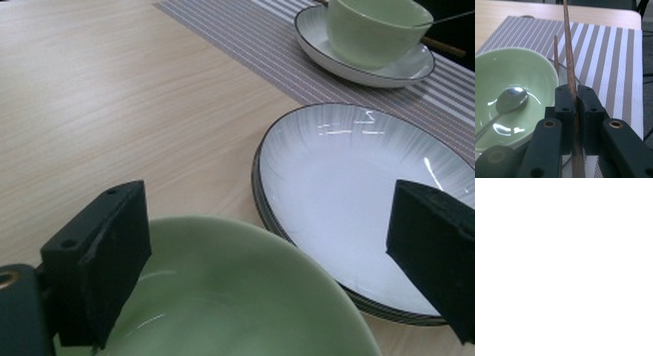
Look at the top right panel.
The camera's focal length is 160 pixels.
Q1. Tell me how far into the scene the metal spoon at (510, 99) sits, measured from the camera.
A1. 19.9 centimetres.

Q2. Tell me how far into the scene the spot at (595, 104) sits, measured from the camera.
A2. 8.3 centimetres.

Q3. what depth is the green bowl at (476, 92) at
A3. 19.2 centimetres.

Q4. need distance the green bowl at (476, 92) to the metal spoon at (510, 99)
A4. 4.0 centimetres.

